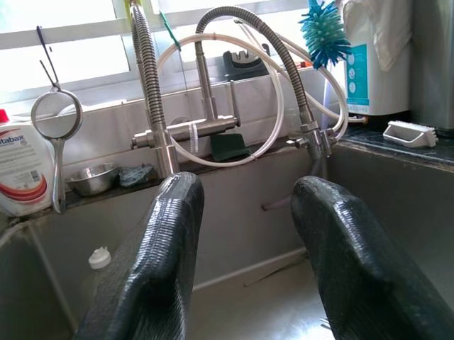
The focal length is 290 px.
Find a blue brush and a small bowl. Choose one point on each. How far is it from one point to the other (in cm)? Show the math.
Blue brush: pixel (322, 28), depth: about 40.1 cm
Small bowl: pixel (92, 180), depth: about 45.2 cm
Gap in the image plane: about 41.1 cm
Depth gap = 45.2 - 40.1 = 5.1 cm
Straight-line distance = sqrt(gap in the image plane^2 + depth gap^2) = sqrt(41.1^2 + 5.1^2) = 41.4 cm
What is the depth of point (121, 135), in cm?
50.8
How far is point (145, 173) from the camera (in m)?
0.470
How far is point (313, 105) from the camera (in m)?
0.500
